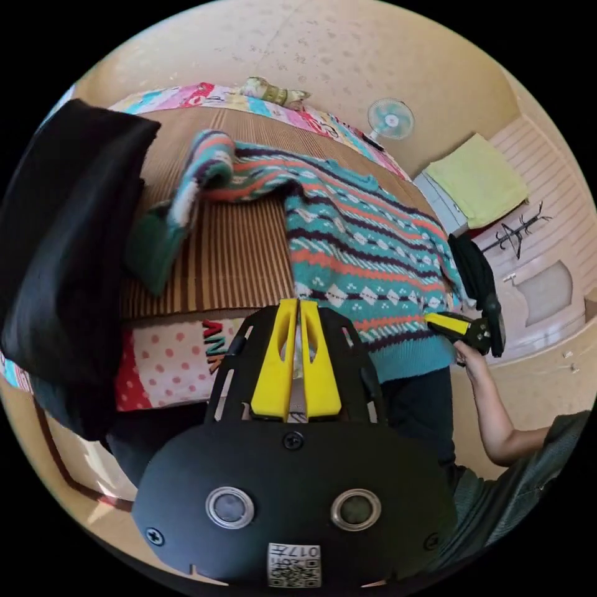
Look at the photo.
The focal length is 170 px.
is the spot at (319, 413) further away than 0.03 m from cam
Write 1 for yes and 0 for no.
1
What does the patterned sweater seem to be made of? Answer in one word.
Knit
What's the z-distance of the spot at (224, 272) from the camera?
0.247 m
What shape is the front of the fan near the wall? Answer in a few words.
Round, like a disc
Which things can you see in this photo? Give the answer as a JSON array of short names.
["patterned sweater", "striped mat", "colorful bedding", "fan", "black fabric", "yellow-green cloth", "black hooks", "black and yellow grippers", "QR code label", "person's arm"]
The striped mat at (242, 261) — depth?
0.265 m
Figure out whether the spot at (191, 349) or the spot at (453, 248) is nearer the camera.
the spot at (191, 349)
